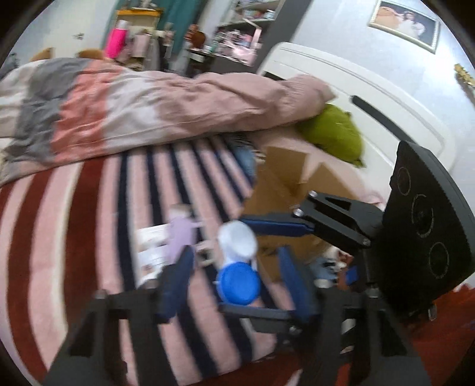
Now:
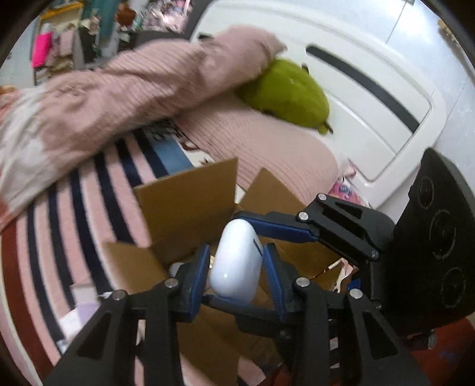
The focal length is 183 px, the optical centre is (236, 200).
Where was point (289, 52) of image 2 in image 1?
[337, 100]
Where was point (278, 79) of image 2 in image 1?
[328, 120]
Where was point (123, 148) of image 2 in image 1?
[210, 143]
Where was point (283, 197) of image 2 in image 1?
[333, 179]
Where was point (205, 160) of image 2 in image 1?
hidden
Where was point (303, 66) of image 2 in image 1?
[347, 113]
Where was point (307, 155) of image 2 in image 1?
[344, 177]
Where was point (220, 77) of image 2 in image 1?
[290, 111]
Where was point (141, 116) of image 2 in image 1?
[233, 123]
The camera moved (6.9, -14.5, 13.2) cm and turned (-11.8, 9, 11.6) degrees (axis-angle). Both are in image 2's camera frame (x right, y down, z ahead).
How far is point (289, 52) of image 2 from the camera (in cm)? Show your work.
Match in image 1: (337, 100)
Lens distortion: too large to triangulate
Depth by eye ≈ 56.2 cm
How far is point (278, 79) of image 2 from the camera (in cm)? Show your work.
Match in image 1: (328, 120)
Lens distortion: too large to triangulate
Depth by eye ≈ 47.3 cm
